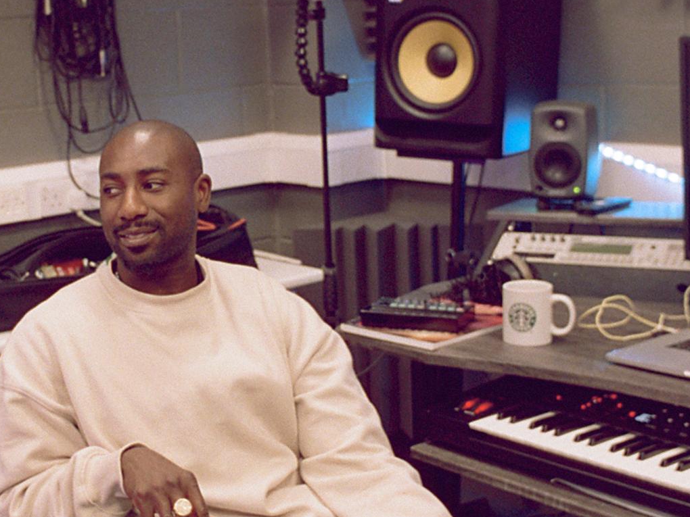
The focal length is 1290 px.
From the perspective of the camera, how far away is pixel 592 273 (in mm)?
2470

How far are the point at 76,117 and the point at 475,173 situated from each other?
1005mm

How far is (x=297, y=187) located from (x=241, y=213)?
17 centimetres

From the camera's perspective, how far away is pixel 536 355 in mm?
2145

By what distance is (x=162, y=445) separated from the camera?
180cm

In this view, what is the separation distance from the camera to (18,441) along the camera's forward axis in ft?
5.66

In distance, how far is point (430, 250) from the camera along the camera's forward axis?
3.24m

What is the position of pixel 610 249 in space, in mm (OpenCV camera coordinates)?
(493, -18, 2481)

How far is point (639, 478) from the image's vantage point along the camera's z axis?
6.27 ft

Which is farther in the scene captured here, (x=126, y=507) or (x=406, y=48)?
(x=406, y=48)

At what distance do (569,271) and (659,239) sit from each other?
0.57ft

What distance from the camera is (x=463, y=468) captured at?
2145 millimetres

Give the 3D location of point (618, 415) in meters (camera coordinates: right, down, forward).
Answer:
(0.43, 0.25, 2.10)

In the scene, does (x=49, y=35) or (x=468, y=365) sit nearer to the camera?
(x=468, y=365)

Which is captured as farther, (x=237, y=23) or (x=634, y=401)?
(x=237, y=23)

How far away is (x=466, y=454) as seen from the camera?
217cm

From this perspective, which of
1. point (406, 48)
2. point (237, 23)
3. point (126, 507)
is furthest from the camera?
point (237, 23)

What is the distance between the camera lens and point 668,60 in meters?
2.89

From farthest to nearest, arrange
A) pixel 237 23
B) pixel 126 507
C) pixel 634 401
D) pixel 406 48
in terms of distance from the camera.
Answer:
pixel 237 23
pixel 406 48
pixel 634 401
pixel 126 507

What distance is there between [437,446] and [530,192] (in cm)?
101

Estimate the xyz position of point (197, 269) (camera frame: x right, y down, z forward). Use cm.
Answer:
(-22, 2, 195)

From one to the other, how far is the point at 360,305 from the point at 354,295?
1.2 inches

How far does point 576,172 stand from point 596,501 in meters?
0.91
